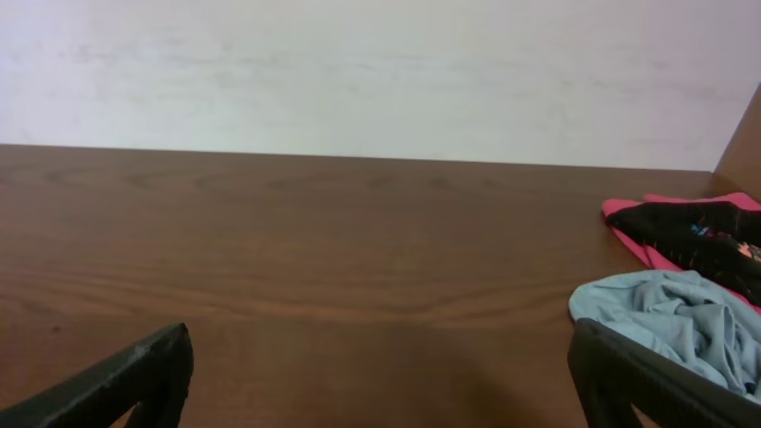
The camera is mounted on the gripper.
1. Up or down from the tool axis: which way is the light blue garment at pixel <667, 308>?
Down.
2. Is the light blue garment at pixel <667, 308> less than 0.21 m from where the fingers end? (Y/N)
N.
